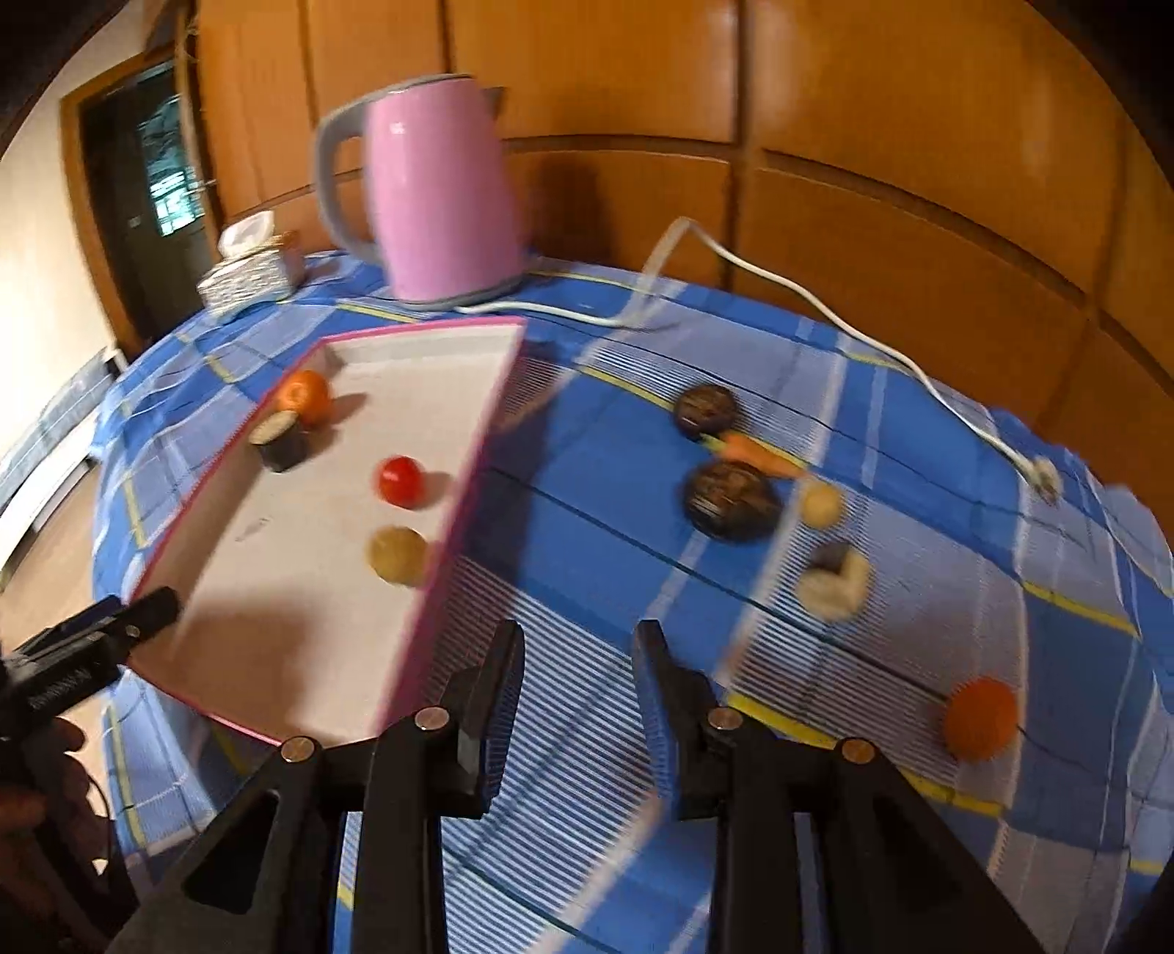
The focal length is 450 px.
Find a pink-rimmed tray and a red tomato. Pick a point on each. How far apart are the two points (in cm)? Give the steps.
Pink-rimmed tray: pixel (470, 470), depth ≈ 20.3 cm
Red tomato: pixel (400, 479), depth ≈ 21.1 cm
Difference across the image ≈ 3.8 cm
Depth difference = 21.1 − 20.3 = 0.8 cm
Straight-line distance = √(difference across the image² + depth difference²) = √(3.8² + 0.8²) = 3.9 cm
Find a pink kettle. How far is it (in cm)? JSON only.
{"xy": [434, 191], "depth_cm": 31.0}
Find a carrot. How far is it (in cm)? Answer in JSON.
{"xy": [760, 456], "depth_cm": 23.6}
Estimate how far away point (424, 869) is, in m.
0.04
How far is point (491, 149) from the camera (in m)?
0.31
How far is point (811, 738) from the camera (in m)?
0.15
